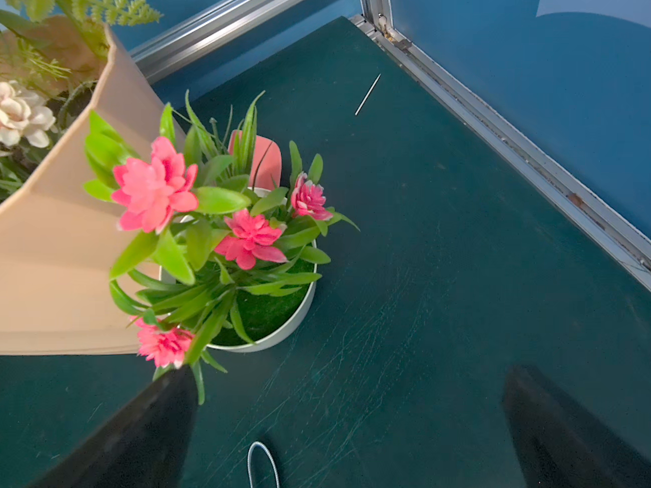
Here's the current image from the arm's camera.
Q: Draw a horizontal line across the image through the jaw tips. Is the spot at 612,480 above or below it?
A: below
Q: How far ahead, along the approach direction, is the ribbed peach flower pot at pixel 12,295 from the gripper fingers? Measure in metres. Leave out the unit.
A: 0.065
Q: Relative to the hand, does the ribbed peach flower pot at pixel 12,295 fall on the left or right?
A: left
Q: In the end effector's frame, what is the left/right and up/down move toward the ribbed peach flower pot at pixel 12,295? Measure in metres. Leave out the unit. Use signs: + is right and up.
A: (-0.164, -0.024)
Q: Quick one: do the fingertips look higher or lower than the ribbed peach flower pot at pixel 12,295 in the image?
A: lower
